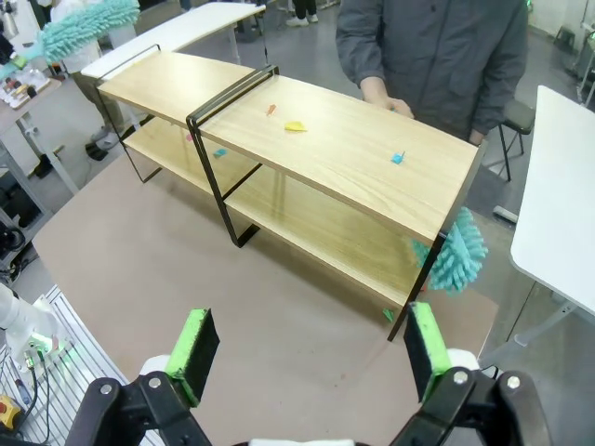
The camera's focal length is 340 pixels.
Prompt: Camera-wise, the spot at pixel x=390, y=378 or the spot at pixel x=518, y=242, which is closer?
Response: spot at pixel x=390, y=378

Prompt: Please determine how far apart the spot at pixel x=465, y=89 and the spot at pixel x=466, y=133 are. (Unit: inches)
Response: 6.1

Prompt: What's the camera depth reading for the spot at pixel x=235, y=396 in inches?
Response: 22.7

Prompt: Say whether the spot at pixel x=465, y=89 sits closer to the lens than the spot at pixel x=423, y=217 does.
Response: no

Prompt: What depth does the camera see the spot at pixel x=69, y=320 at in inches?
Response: 32.8

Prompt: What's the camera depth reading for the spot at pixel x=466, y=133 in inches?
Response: 32.0

